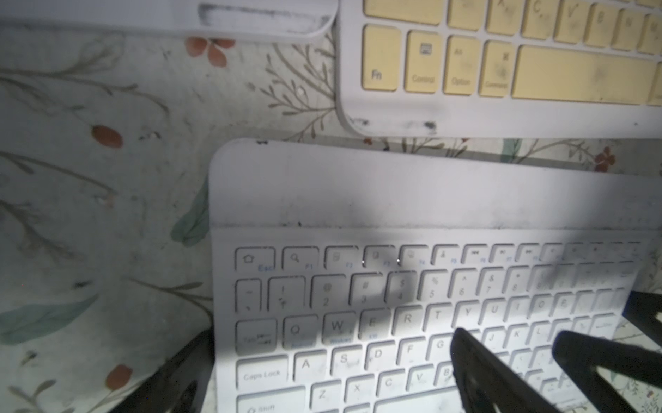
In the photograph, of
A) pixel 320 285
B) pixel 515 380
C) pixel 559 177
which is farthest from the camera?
pixel 559 177

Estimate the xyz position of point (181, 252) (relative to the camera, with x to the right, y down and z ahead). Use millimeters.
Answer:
(-54, 16, 85)

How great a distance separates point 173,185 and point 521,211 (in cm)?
14.9

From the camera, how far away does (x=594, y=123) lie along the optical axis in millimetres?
114

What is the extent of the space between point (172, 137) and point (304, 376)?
10.2 centimetres

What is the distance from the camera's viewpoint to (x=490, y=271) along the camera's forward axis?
0.378 ft

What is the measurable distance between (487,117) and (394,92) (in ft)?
0.14

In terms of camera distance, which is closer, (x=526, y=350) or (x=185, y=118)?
(x=185, y=118)

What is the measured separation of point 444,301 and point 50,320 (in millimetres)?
153

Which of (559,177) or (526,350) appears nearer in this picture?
(559,177)

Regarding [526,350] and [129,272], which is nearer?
[129,272]

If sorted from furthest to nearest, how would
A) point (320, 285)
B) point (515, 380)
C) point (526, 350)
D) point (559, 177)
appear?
point (526, 350), point (559, 177), point (320, 285), point (515, 380)

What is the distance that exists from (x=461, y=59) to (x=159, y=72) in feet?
0.34

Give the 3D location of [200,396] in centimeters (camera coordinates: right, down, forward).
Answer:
(-4.7, 6.4, 8.5)

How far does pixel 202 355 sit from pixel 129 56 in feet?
0.31

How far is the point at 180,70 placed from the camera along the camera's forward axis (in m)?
0.07

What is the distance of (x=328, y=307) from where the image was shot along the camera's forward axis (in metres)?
0.10

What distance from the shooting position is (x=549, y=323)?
0.14 meters

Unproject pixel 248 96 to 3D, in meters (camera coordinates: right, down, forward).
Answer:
(-0.028, -0.034, 0.079)

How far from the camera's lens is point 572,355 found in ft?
0.33

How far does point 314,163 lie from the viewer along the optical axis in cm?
8.8

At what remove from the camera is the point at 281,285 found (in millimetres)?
93

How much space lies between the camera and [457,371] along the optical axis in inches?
3.54
